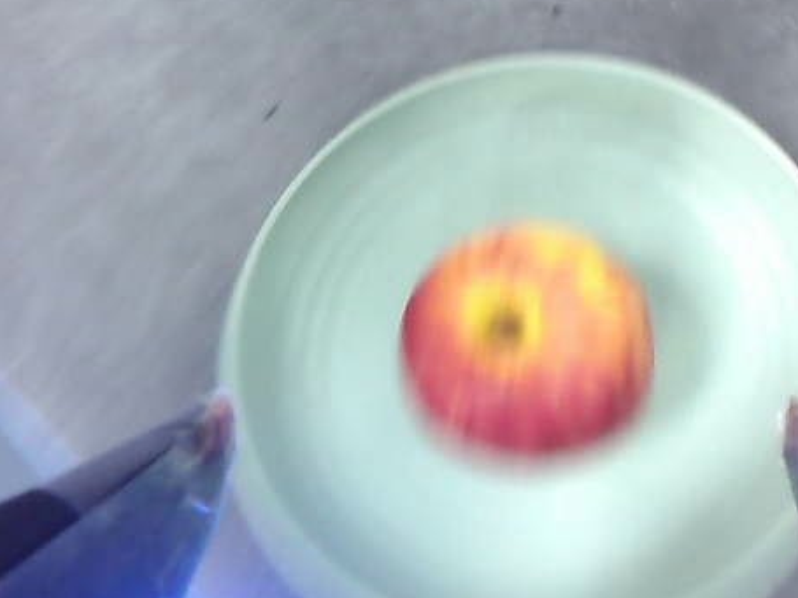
Q: Would moving the gripper ahead by 10cm leave its fingertips short of the apple? Write 1 for yes and 0 for no.
A: 0
Q: do the fingertips undershoot the green plate seen at (642,541) when the gripper goes 10cm forward? Write 1 for yes and 0 for no.
A: 0
Q: Going straight, would the gripper go more than 3cm wide of the apple? Write 1 for yes and 0 for no.
A: 0
Q: Which way does the green plate seen at (642,541) have to go in the picture to reach the apple? Up or down?
A: up
Q: The green plate seen at (642,541) to the left of the fingertips? Write 1 for yes and 0 for no.
A: 0
